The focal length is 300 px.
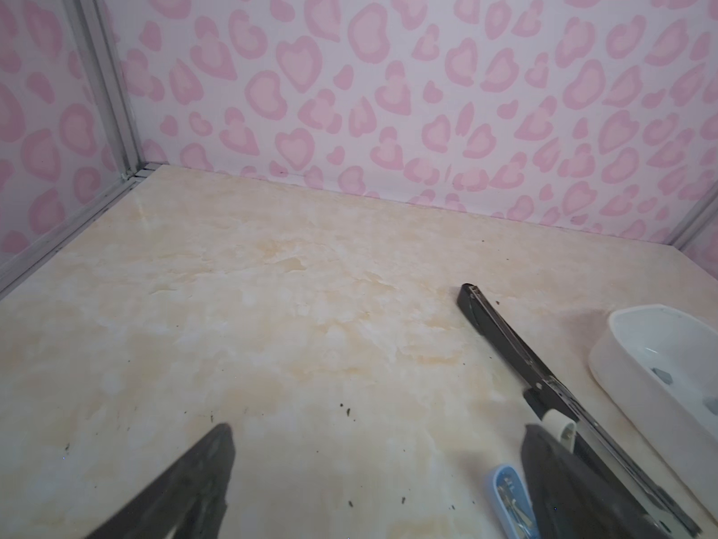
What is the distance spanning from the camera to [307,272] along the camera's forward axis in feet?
1.352

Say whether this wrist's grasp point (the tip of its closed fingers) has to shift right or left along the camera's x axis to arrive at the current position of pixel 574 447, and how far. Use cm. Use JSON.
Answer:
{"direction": "right", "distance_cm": 20.2}

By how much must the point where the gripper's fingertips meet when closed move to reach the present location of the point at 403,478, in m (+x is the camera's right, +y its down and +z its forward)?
(0.033, 0.110, 0.153)

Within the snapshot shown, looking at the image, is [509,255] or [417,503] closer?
[417,503]

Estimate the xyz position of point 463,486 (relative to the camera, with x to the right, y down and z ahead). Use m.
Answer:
(0.088, 0.170, 0.248)

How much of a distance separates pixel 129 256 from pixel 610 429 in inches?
22.78

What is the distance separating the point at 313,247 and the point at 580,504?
414 mm

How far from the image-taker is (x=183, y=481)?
0.244 feet

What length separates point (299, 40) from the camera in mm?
483

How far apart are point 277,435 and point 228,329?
0.395ft

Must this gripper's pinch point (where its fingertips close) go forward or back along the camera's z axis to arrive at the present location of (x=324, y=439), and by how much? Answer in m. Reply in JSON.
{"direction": "forward", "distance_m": 0.167}

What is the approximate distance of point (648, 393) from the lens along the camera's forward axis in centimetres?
28.6

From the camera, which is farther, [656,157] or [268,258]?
[656,157]

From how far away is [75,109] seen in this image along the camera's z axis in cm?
47.4

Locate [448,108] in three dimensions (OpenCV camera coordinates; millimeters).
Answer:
(163, -274, 538)

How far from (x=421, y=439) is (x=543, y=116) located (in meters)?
0.572

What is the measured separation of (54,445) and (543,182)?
782 millimetres

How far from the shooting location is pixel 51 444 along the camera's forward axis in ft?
0.766

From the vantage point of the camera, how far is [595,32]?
471mm

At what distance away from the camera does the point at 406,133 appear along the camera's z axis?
56.4 centimetres

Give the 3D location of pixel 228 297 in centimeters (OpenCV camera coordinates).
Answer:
(-15.2, 3.1, 36.1)

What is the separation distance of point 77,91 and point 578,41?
79.3 cm

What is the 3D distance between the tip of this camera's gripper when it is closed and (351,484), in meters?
0.181

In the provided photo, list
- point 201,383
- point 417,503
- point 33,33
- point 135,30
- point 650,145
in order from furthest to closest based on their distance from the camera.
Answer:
point 650,145 > point 135,30 > point 33,33 > point 201,383 > point 417,503

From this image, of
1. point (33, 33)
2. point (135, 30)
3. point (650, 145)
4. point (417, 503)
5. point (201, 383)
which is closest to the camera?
point (417, 503)

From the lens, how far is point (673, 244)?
68.8 centimetres

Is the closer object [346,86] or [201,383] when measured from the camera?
[201,383]
